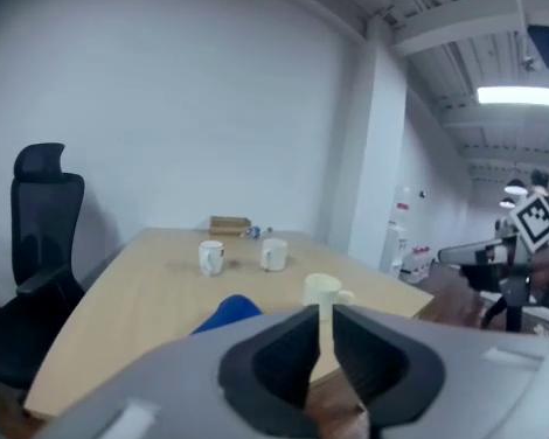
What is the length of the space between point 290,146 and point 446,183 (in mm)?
3445

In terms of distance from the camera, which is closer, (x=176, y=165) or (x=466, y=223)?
(x=176, y=165)

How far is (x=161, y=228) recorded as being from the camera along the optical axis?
948 mm

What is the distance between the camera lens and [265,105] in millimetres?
1005

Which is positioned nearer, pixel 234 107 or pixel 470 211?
pixel 234 107

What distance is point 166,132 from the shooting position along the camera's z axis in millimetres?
852

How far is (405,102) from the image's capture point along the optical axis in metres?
1.511

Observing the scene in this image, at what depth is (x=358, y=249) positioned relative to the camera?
1.262 m

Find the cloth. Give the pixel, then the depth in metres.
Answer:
(227, 312), 0.309 metres

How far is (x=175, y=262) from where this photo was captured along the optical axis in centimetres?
60.1

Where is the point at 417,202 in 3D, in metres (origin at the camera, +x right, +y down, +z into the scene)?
(2.025, -0.252, 1.971)

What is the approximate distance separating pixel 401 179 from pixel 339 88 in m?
1.307

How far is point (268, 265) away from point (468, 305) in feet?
9.191

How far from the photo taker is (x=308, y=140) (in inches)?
45.99

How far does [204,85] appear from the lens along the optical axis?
0.853 meters

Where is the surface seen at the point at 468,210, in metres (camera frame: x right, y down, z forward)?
(5.371, -0.255, 3.040)

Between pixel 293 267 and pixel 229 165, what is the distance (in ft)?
2.324

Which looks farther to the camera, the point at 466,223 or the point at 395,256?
the point at 466,223
